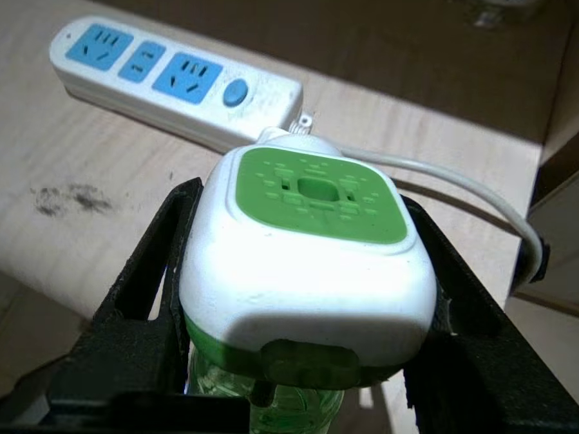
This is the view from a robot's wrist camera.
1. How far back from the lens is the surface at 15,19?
30.3 centimetres
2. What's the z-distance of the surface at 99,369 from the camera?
6.4 centimetres
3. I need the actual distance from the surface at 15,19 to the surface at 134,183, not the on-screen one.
18.4 centimetres
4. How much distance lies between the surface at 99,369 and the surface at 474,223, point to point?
22.2 centimetres
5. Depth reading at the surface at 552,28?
30.6 centimetres
